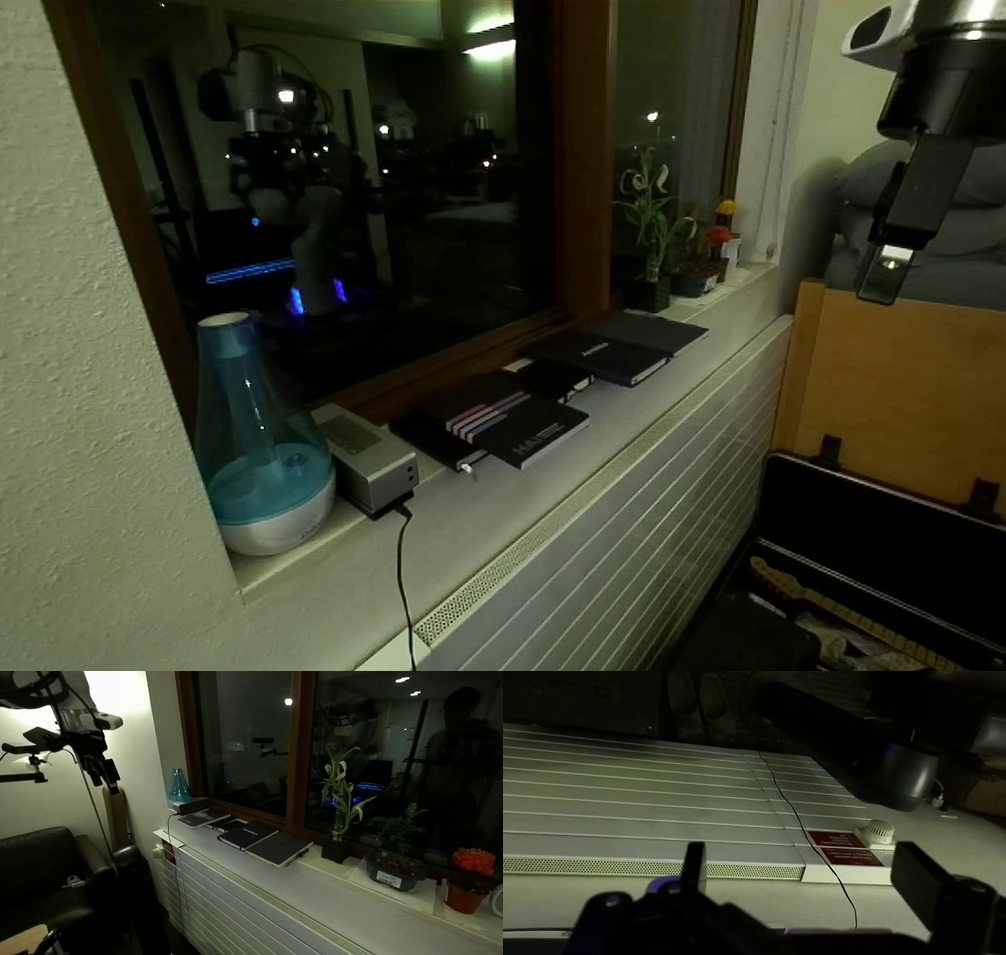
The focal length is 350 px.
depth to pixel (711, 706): 137.5 centimetres.
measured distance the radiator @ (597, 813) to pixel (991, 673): 129.6 centimetres.
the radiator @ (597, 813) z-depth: 74.8 centimetres.
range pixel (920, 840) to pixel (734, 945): 108.1 centimetres.
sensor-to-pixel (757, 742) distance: 151.3 centimetres.
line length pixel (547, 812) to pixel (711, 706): 82.5 centimetres.
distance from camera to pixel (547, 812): 71.5 centimetres.
